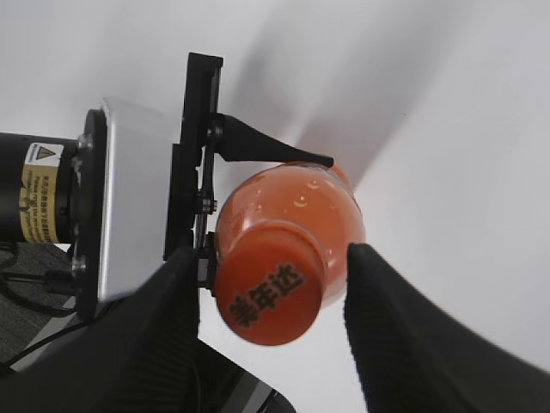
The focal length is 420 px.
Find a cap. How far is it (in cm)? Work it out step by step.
Location: (270, 281)
Edges: (256, 342), (285, 224)
Size in pixels = √((285 − 256)² + (342 − 224)²) = 122 px
Physical size ≈ 3.3 cm
Depth = focal length × physical size ÷ size in pixels = 420 × 3.3 ÷ 122 = 11.4 cm
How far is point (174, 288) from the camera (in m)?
0.095
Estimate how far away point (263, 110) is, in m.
0.341
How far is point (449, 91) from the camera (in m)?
0.319
